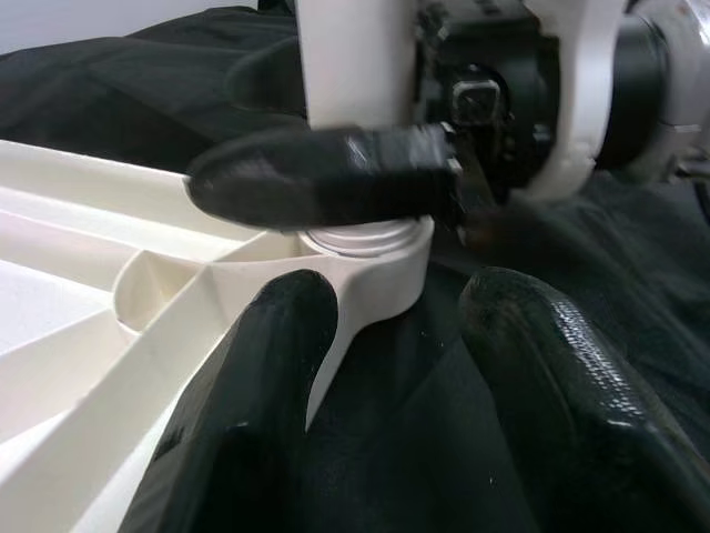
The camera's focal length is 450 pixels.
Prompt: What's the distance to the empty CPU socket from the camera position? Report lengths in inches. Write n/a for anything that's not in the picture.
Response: n/a

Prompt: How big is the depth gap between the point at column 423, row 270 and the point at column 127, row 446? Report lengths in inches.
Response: 1.8 inches.

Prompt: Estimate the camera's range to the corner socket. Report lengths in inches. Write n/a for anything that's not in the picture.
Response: 4.9 inches.

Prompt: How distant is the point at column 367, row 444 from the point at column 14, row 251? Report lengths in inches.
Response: 5.5 inches.

